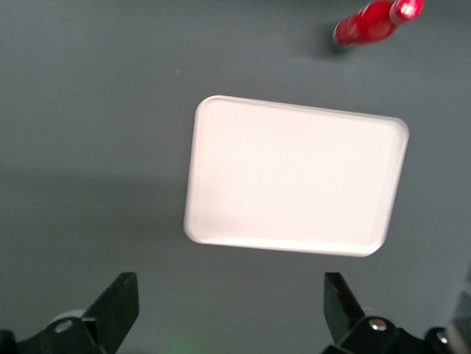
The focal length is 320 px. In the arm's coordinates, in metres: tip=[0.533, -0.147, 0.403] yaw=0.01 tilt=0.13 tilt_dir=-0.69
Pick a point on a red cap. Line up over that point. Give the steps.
Red cap: pixel (409, 6)
Where the gripper would land: (219, 151)
Offset right in the picture: about 0.217 m
Offset up in the picture: about 0.183 m
Picture right, in the arm's axes = (cos(yaw), sin(yaw)) = (cos(0.01), sin(0.01)) = (1.000, 0.010)
Picture up, in the arm's axes = (-sin(yaw), cos(yaw)) = (-0.010, 1.000)
Move = offset right * picture right + offset up * picture up = 0.217 * (1.000, 0.010) + 0.183 * (-0.010, 1.000) = (0.215, 0.185) m
Target = tip + move = (0.533, -0.147) + (0.215, 0.185) = (0.748, 0.038) m
Distance to move = sqrt(0.215^2 + 0.185^2) = 0.284 m
Lined up already (within 0.02 m)? 0.284 >= 0.02, so no
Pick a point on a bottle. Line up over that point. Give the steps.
Bottle: pixel (377, 20)
Where the gripper would land: (219, 151)
Offset right in the picture: about 0.204 m
Offset up in the picture: about 0.178 m
Picture right, in the arm's axes = (cos(yaw), sin(yaw)) = (cos(0.01), sin(0.01)) = (1.000, 0.010)
Picture up, in the arm's axes = (-sin(yaw), cos(yaw)) = (-0.010, 1.000)
Move = offset right * picture right + offset up * picture up = 0.204 * (1.000, 0.010) + 0.178 * (-0.010, 1.000) = (0.202, 0.180) m
Target = tip + move = (0.533, -0.147) + (0.202, 0.180) = (0.735, 0.033) m
Distance to move = sqrt(0.202^2 + 0.180^2) = 0.271 m
Lined up already (within 0.02 m)? 0.271 >= 0.02, so no
